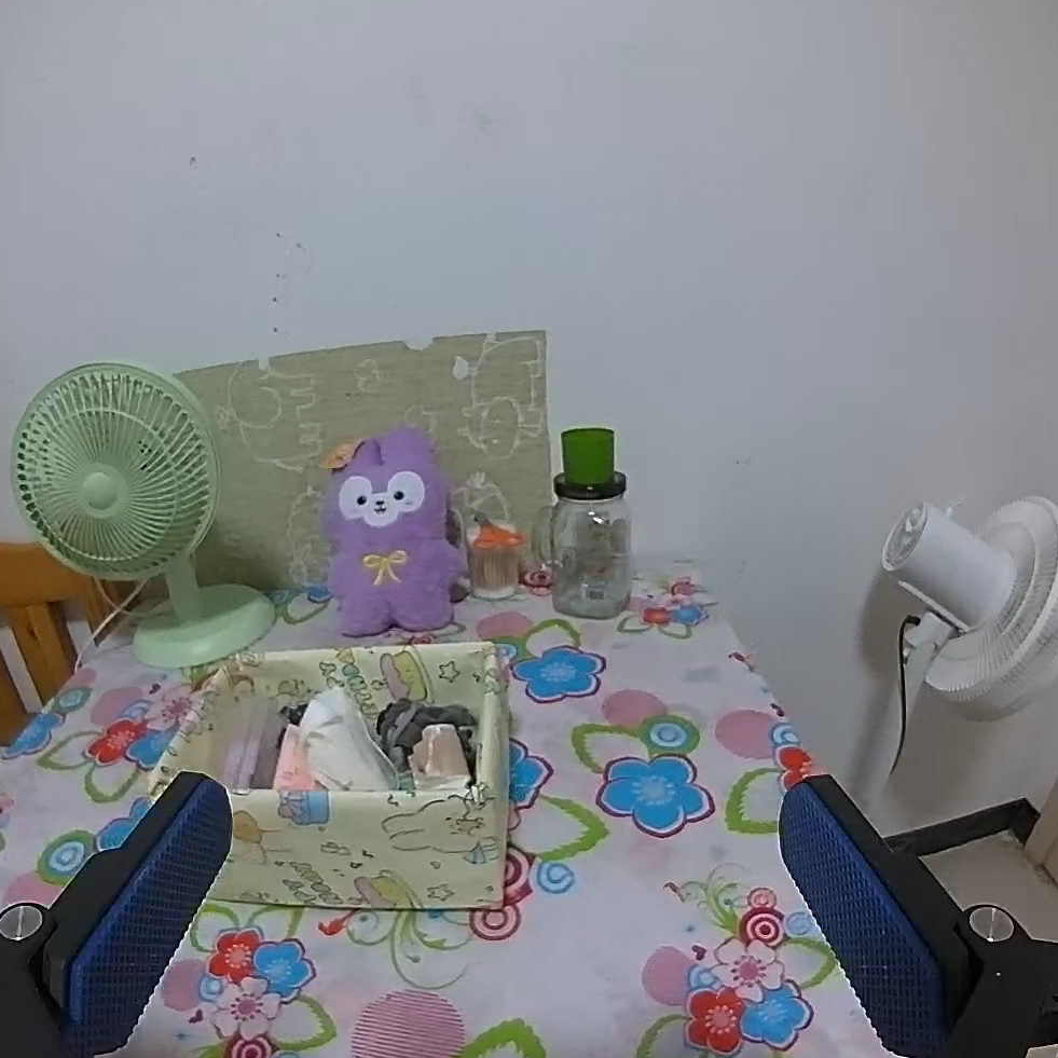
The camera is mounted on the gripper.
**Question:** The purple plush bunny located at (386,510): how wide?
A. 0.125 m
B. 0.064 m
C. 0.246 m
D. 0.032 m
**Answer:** A. 0.125 m

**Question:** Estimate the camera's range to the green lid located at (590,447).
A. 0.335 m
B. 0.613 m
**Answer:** B. 0.613 m

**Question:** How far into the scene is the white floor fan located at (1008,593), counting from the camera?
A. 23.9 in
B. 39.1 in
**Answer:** A. 23.9 in

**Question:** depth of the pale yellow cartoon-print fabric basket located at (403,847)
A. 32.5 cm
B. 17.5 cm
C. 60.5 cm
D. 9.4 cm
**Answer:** A. 32.5 cm

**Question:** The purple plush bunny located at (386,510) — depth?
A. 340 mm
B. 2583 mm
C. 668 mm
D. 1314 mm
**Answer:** C. 668 mm

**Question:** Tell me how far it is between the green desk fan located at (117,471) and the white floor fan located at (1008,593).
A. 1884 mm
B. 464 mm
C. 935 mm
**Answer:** C. 935 mm

